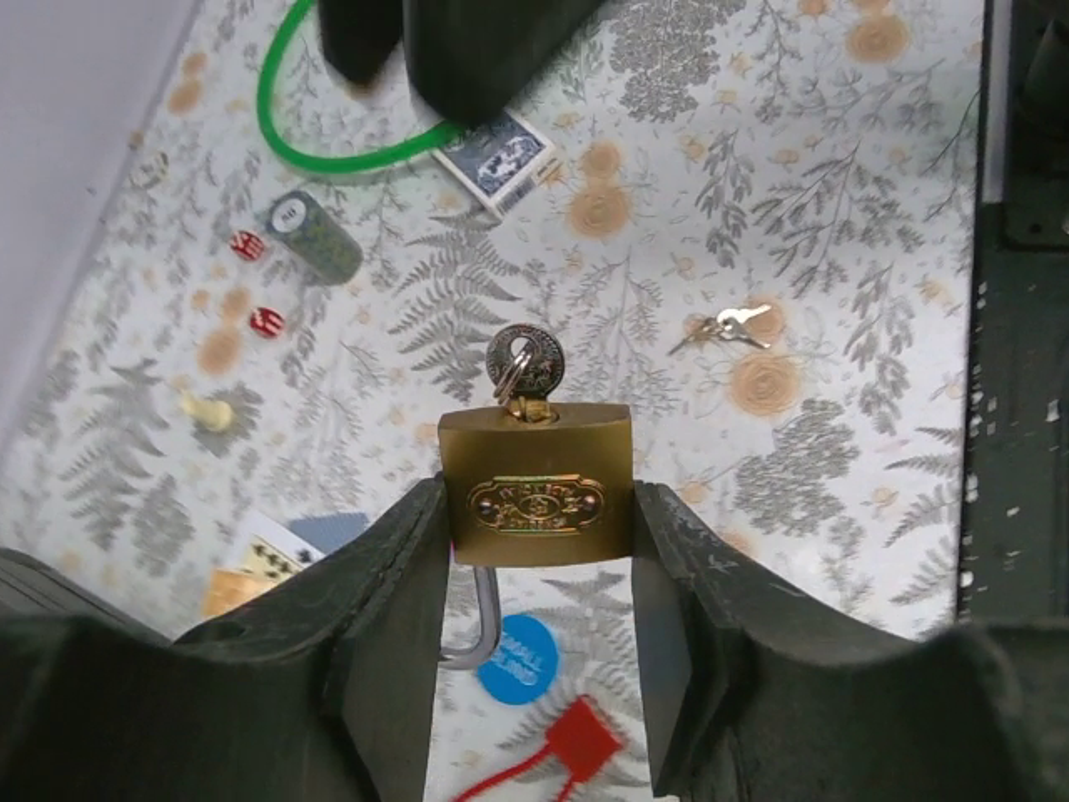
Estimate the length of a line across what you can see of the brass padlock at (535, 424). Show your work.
Actual size: about 4.6 cm
Endpoints: (535, 328), (535, 565)
Size in the image = 565 - 328 = 237 px
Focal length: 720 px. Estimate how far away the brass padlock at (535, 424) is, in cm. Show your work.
Distance from the camera = focal length * actual size / size in the image = 720 * 4.6 / 237 = 14.0 cm
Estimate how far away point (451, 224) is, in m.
0.54
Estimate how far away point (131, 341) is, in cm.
59.4
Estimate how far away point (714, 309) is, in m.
0.46
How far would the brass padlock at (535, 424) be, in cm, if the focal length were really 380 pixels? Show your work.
Distance from the camera = focal length * actual size / size in the image = 380 * 4.6 / 237 = 7.4 cm
